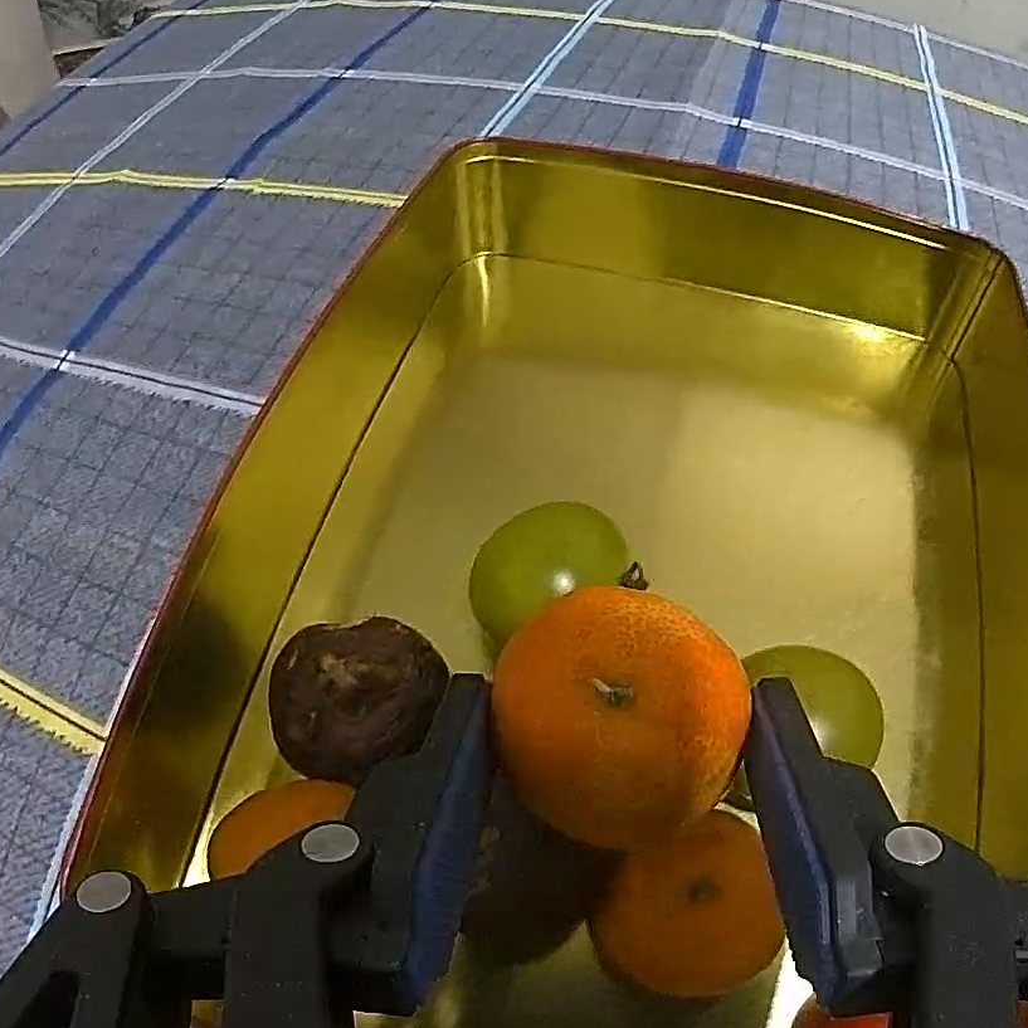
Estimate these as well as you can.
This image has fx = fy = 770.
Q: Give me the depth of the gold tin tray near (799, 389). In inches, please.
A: About 9 inches
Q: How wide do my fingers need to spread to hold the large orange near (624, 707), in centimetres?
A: About 4 centimetres
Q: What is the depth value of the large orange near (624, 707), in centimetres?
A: About 10 centimetres
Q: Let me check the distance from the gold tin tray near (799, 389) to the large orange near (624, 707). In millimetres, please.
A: About 155 millimetres
